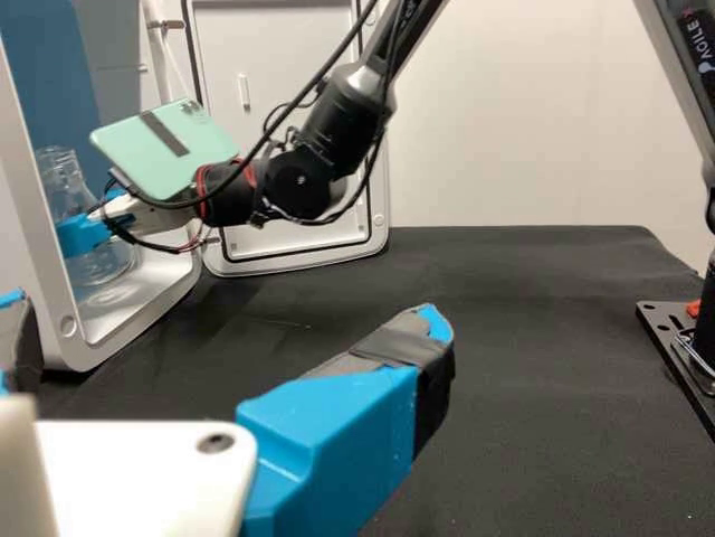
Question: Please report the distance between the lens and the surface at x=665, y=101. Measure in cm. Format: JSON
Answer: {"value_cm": 71.7}

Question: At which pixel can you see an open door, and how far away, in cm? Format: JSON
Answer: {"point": [274, 56], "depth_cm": 61.6}

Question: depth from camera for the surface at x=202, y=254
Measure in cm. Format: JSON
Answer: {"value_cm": 67.2}

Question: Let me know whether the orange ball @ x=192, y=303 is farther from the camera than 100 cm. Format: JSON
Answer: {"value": null}

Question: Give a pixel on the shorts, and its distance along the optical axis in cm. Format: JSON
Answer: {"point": null, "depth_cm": null}

